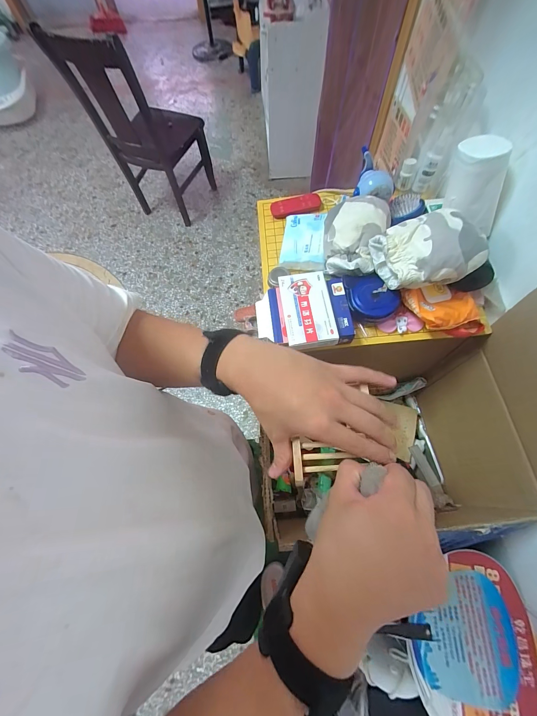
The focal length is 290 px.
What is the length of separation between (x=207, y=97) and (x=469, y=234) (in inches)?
94.12

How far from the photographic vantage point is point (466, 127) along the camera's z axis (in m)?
0.48

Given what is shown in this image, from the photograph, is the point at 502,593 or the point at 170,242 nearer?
the point at 502,593

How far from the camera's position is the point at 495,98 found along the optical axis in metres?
0.42

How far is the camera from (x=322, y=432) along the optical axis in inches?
9.98

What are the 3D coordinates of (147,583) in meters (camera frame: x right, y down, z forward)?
(-0.086, 0.160, 0.202)

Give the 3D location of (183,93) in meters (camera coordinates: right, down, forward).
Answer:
(-0.623, -1.940, 2.097)

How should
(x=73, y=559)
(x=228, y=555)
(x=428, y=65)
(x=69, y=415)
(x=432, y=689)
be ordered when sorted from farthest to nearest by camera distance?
(x=428, y=65) > (x=432, y=689) > (x=228, y=555) > (x=69, y=415) > (x=73, y=559)

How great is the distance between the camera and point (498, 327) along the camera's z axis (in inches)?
18.17

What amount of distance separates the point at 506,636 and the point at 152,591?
552 mm

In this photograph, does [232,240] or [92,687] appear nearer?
[92,687]

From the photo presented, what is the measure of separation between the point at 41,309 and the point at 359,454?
0.29 metres

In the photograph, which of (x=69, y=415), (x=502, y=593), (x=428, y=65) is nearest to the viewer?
(x=69, y=415)

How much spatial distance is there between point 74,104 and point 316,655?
285.2 cm

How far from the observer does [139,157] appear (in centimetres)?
131.0

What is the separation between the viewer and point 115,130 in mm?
1200

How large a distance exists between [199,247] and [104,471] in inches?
67.34

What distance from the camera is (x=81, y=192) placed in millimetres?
1740

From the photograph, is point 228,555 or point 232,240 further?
point 232,240

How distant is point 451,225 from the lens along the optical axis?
0.41 m

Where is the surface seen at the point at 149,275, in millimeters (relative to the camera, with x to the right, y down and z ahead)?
(-671, -463, 1606)

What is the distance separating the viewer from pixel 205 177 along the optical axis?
1.85m

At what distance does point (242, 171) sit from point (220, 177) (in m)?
0.29
